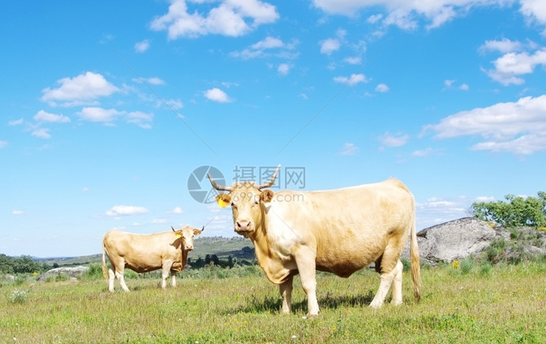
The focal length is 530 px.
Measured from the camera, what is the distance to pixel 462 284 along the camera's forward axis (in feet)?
42.7

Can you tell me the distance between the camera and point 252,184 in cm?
995

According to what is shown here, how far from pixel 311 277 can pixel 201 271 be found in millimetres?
14629

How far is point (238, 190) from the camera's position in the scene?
32.0ft

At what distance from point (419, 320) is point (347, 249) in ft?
7.59

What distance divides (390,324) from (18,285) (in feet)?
62.6

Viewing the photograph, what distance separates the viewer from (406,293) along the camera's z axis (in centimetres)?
1214

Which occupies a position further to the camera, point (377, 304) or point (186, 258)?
point (186, 258)

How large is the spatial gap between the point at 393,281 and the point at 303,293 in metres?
2.64

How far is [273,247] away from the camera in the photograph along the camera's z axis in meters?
10.1

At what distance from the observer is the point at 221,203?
9.87m

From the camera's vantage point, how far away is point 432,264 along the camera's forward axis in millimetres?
21049

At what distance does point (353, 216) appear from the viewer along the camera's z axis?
1045 cm

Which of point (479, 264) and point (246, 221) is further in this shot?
point (479, 264)

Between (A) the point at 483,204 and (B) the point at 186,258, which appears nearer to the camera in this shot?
(B) the point at 186,258

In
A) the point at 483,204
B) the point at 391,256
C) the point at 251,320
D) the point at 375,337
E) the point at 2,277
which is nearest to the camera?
the point at 375,337

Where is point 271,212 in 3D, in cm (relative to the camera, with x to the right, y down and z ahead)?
(-4, 77, 1020)

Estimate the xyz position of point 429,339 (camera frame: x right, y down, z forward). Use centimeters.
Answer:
(205, 220, 705)

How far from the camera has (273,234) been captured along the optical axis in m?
10.0

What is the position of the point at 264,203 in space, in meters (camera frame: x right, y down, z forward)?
(-0.17, 0.60, 10.14)

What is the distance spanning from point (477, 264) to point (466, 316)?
10.2 meters

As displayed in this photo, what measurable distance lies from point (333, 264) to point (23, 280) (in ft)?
61.2

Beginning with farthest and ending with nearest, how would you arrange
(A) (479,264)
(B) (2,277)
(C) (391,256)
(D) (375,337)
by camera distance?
(B) (2,277), (A) (479,264), (C) (391,256), (D) (375,337)
